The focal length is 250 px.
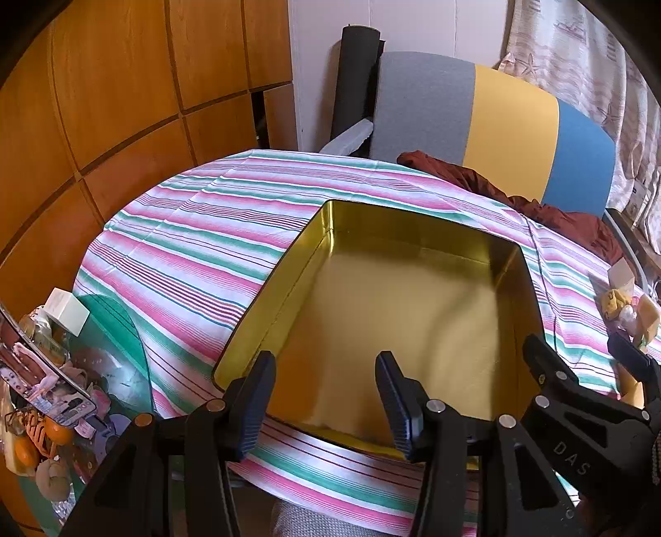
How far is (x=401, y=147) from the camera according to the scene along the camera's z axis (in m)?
0.861

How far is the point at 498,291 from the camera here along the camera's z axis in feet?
0.915

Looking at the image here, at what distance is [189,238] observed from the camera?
1.218ft

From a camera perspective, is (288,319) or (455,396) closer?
(455,396)

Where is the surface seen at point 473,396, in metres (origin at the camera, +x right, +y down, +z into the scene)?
(0.143, 0.104, 0.199)

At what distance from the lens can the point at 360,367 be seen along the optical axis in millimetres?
231

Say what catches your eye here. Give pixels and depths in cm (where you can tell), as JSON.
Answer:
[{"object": "open gold tin box", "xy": [314, 264], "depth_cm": 32.0}, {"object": "glass table", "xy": [120, 343]}, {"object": "striped tablecloth", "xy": [186, 231], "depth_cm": 38.5}, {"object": "white box", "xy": [66, 310]}, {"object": "phone", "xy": [41, 372]}]

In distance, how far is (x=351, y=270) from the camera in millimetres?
312

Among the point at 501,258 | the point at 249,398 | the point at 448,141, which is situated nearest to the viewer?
the point at 249,398

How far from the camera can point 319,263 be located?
0.321 m

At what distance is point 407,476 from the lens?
157 mm

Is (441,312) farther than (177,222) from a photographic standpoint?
No

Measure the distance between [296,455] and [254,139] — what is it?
114.7 centimetres

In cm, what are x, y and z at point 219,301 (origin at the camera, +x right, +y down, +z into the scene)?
(-12.7, 1.6, 28.7)

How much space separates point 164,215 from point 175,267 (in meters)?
0.192

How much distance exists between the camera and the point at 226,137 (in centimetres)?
79.6

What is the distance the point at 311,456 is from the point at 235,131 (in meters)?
1.060

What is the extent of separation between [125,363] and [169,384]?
0.085 m
